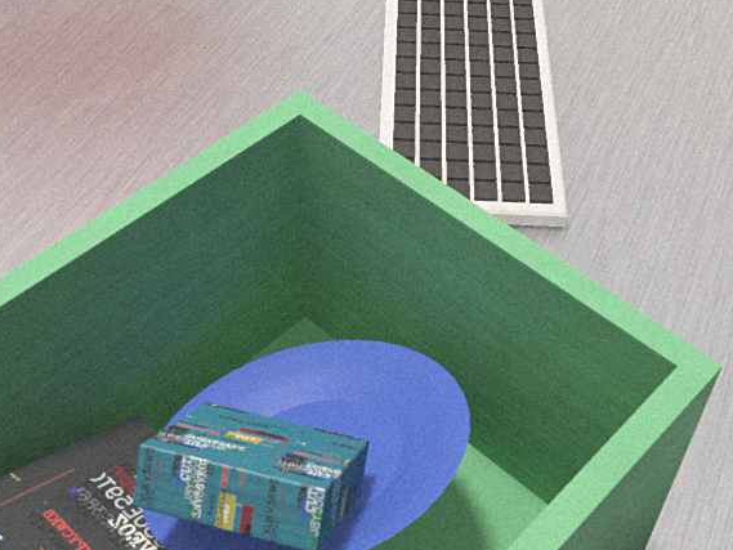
Report the depth value at the keyboard located at x=470, y=49. Round it.
roughly 0.87 m
Please tell me the depth of the box located at x=251, y=475 as seen from the camera. Round it.
roughly 0.47 m
How far from the camera would you say pixel x=316, y=147 is? Round it.
roughly 0.59 m
Can you tell how far pixel x=233, y=450 is from the camera? Round it.
roughly 0.49 m
The keyboard located at x=470, y=49 and the box located at x=251, y=475: distance? Round it.
roughly 0.50 m
